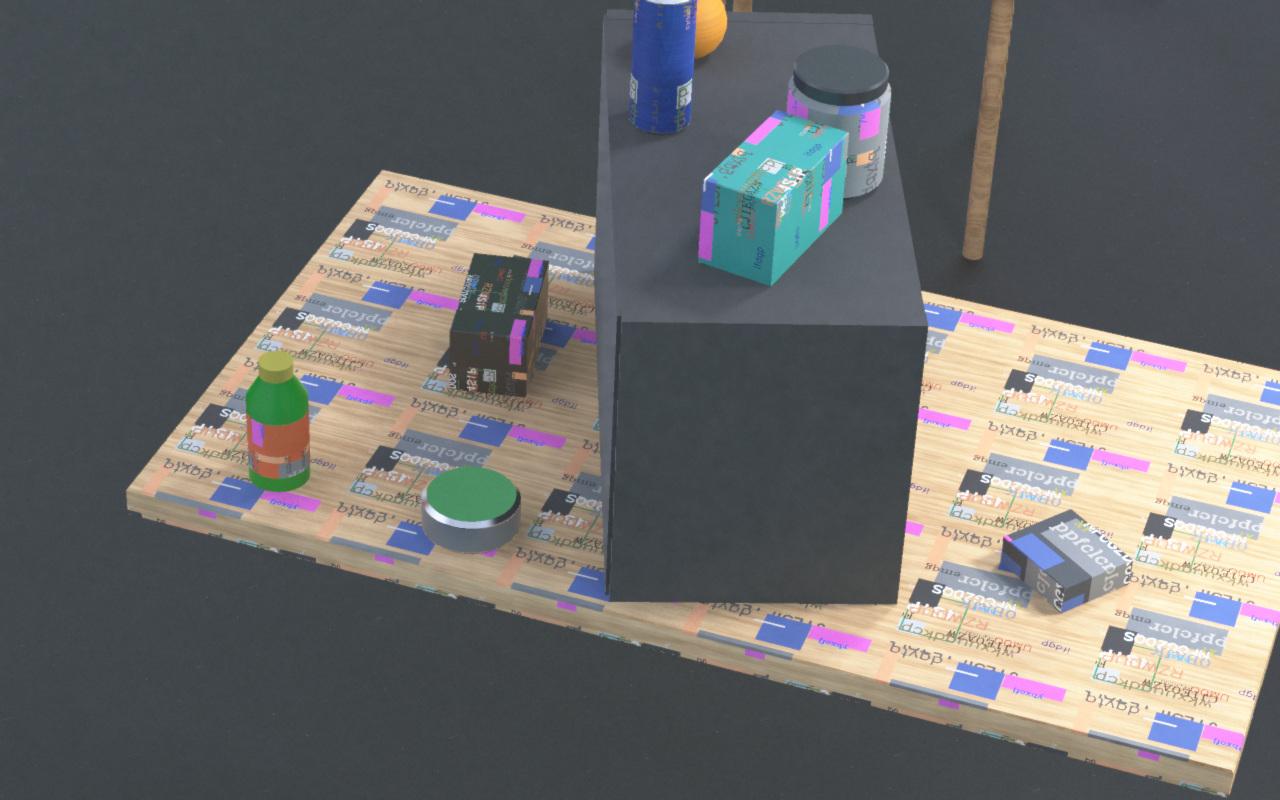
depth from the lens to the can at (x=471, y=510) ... 2.71 m.
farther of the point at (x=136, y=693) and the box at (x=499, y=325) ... The point at (x=136, y=693).
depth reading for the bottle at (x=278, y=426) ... 2.74 m.
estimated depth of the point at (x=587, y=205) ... 4.50 m.
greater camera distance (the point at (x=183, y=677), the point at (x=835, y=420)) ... The point at (x=183, y=677).
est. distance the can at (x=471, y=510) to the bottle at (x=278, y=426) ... 0.18 m.
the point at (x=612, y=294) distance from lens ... 2.61 m.
